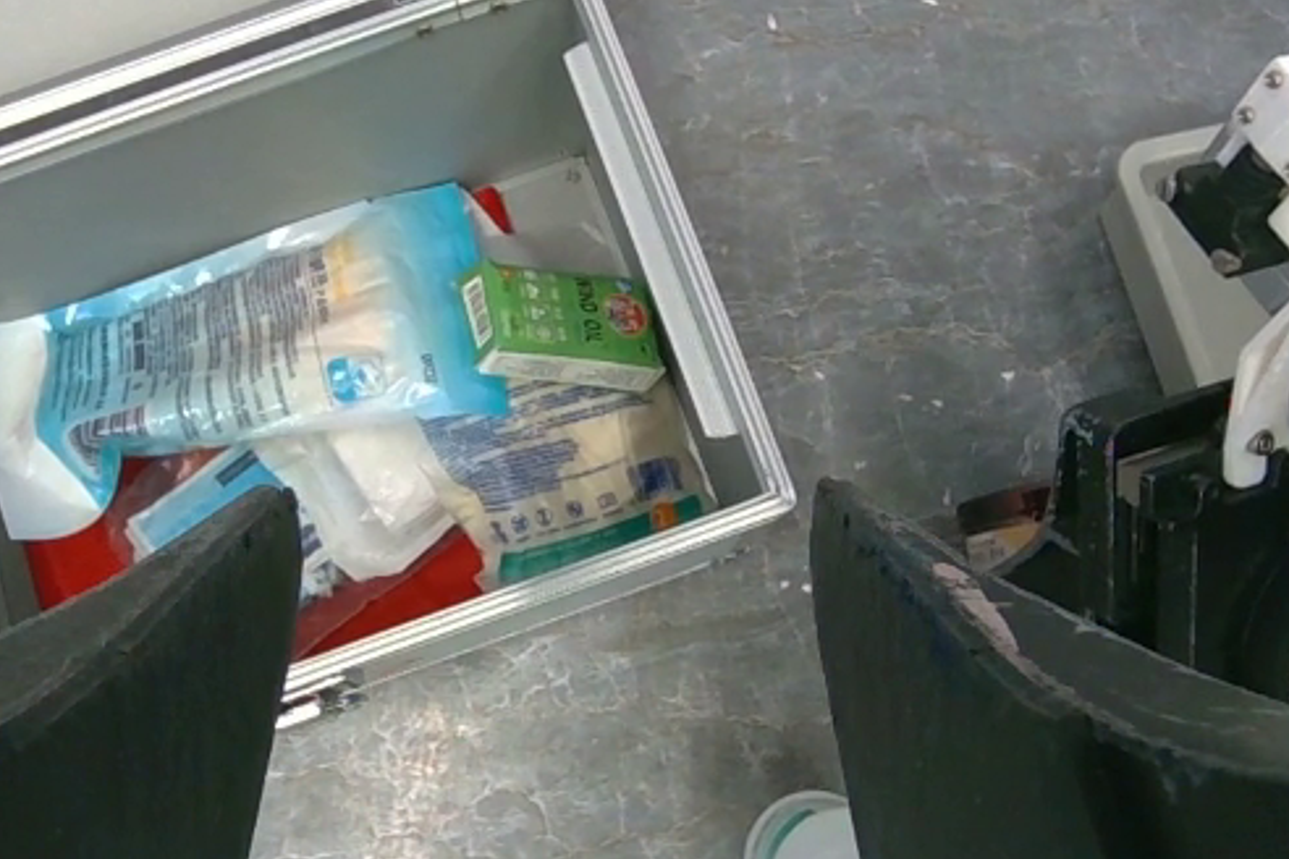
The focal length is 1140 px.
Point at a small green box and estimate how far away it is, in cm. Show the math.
Location: (559, 326)
Endpoints: (557, 380), (569, 276)
Span in the image = √((569 - 557)² + (380 - 276)²) = 105 px
True span ≈ 3.4 cm
Distance from the camera = focal length × true span / span in the image = 1140 × 3.4 / 105 = 36.9 cm
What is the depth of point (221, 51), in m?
0.298
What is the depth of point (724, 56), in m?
0.422
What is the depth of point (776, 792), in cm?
35.7
